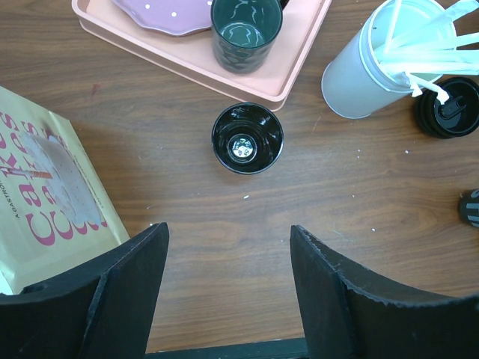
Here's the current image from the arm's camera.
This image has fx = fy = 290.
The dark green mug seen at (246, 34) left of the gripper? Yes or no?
No
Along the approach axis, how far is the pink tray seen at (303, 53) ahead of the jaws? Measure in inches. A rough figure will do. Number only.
14
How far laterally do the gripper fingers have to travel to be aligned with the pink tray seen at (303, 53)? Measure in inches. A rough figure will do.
right by 4
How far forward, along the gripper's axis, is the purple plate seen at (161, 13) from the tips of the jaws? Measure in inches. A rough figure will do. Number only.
15
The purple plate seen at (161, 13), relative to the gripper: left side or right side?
left
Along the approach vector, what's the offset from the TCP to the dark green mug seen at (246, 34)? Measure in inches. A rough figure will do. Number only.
15
